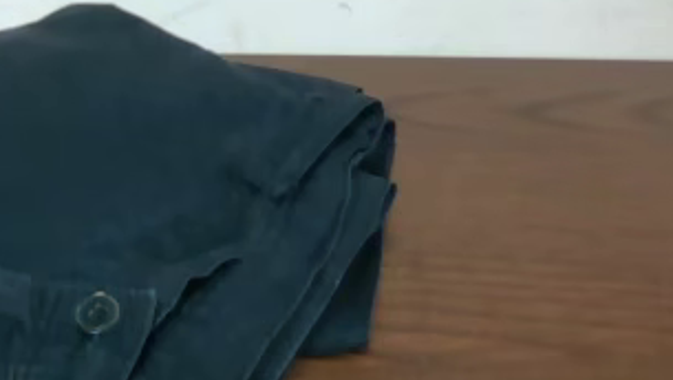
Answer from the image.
> Could you tell me how far apart the point at (378, 58) and the point at (268, 115) really are? Use inches.
11 inches
> Could you tell me how far apart the point at (596, 175) and the point at (526, 120) really are? Use inches.
3 inches
> Could you tell me how far apart the point at (98, 91) and the point at (221, 237) really are? Use inches.
5 inches
> I need to know: is the point at (596, 175) nearer the camera than the point at (268, 297) is? Return a boolean.
False
